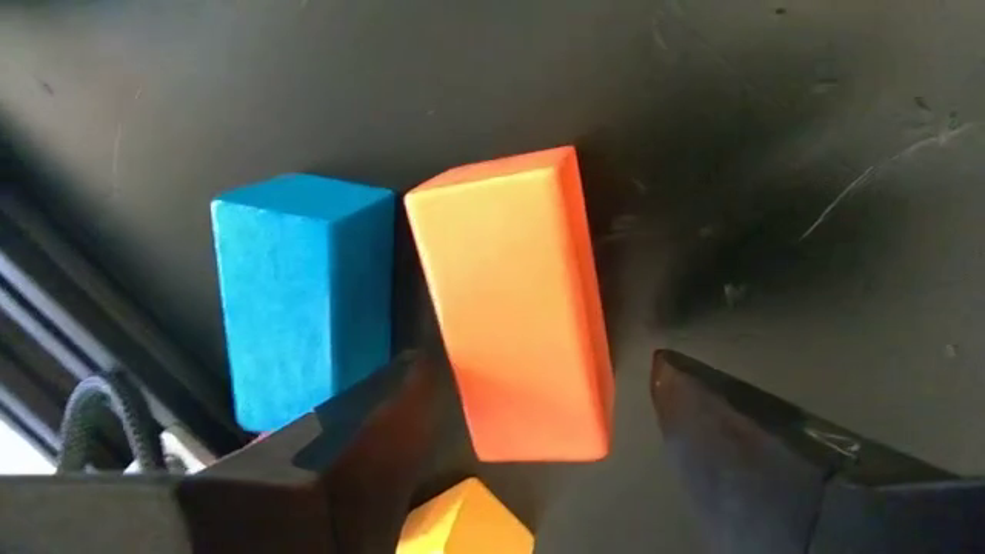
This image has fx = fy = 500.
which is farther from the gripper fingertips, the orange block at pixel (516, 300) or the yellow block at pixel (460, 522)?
the yellow block

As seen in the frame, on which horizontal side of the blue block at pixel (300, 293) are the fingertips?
right

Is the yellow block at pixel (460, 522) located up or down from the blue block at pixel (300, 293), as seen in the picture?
down

